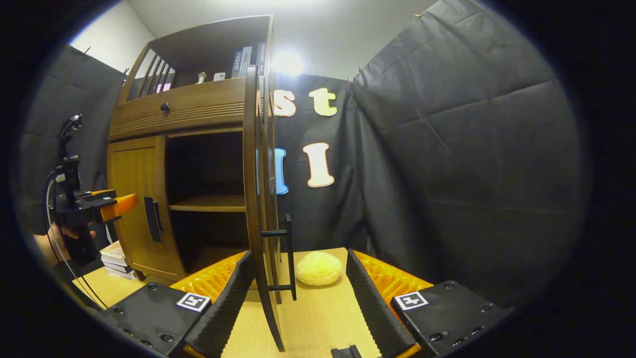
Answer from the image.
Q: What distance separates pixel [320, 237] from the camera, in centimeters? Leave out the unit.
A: 121.0
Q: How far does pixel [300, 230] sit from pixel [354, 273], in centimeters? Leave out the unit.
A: 111.6
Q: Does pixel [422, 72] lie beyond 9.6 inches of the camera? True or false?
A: True
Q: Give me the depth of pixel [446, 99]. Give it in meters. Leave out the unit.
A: 0.477
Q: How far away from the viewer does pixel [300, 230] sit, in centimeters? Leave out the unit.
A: 118.9
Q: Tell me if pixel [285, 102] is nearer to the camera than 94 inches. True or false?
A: True
